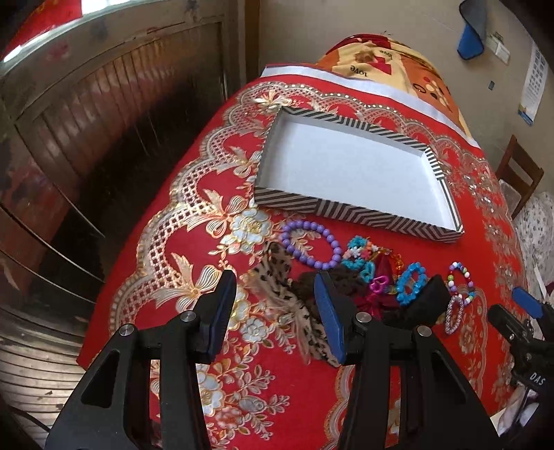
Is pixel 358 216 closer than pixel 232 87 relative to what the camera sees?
Yes

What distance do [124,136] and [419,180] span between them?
0.567 meters

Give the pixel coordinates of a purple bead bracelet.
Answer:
(310,244)

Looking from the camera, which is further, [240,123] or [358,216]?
[240,123]

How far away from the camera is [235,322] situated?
8.04 inches

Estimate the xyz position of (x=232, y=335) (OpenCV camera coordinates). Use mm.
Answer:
(-43, 112, 197)

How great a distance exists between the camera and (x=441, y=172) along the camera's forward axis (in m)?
0.307

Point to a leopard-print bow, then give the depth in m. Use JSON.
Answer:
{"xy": [277, 284], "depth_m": 0.201}

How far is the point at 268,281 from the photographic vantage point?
0.209 metres

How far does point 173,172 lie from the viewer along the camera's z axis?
1.020 ft

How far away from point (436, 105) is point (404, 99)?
131 mm

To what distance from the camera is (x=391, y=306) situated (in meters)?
0.201

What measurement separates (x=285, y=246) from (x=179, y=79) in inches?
18.67

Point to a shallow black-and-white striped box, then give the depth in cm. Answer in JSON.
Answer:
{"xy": [353, 209], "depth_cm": 24.7}

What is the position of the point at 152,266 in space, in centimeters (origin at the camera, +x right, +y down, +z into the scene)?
(-15.0, 4.9, 22.9)

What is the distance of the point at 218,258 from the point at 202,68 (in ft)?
1.802

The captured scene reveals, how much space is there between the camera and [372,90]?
43.1cm

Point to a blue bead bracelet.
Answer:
[410, 284]

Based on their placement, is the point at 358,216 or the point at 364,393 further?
the point at 358,216

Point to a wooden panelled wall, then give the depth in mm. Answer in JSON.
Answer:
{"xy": [104, 121], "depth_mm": 240}

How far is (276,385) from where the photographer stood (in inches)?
6.73

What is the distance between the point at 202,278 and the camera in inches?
8.97
